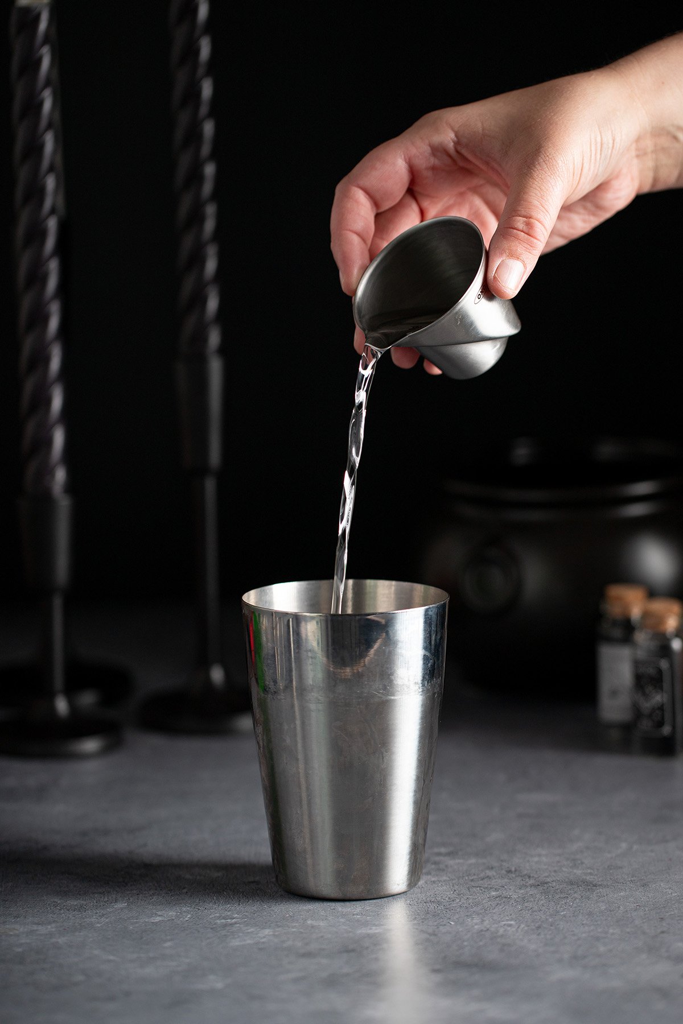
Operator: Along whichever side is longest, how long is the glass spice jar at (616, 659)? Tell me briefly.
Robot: 84 mm end to end.
